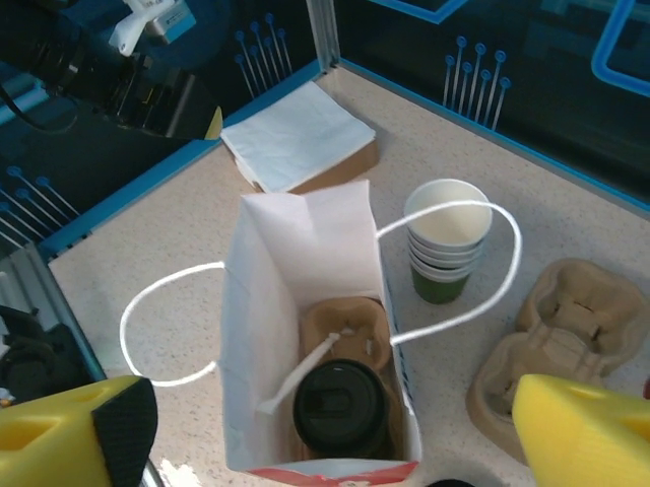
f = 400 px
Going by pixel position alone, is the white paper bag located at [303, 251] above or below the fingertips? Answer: above
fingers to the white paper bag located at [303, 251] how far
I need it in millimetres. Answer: 312
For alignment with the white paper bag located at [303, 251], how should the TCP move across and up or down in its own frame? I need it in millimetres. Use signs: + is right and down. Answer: -26, 109
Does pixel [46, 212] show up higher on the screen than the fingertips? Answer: yes
